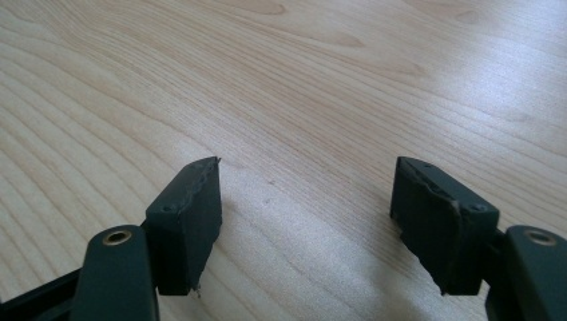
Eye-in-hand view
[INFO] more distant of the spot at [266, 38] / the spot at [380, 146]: spot at [266, 38]
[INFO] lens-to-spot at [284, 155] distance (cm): 12.2
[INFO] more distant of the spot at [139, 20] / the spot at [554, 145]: spot at [139, 20]
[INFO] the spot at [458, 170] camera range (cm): 11.8
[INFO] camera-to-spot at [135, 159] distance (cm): 12.2
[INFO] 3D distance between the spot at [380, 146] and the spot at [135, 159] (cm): 10.4
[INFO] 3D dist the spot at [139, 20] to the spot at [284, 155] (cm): 12.4
